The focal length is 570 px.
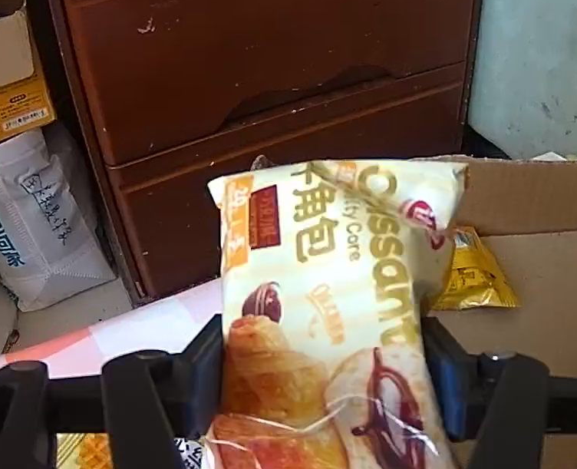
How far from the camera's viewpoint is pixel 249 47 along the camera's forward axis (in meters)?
0.496

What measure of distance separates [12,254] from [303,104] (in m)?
0.404

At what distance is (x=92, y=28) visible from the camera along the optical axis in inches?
16.49

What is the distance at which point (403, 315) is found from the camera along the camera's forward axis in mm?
122

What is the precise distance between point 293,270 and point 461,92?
0.594m

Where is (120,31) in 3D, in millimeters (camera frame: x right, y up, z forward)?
(-139, 162, 432)

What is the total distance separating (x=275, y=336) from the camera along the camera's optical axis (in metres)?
0.132

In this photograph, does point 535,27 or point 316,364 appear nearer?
point 316,364

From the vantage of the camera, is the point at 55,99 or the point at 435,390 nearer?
the point at 435,390

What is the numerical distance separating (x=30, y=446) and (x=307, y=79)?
51.3 cm

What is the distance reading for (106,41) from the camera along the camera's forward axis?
1.418 ft

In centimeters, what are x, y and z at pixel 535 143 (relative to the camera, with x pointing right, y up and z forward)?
(28.3, 10.3, 60.9)

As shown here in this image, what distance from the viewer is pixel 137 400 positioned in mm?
86

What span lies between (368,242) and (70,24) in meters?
0.381

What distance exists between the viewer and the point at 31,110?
0.568 meters

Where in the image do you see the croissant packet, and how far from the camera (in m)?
[334, 300], 0.130 m

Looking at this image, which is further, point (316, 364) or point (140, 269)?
point (140, 269)

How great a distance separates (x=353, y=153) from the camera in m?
0.631
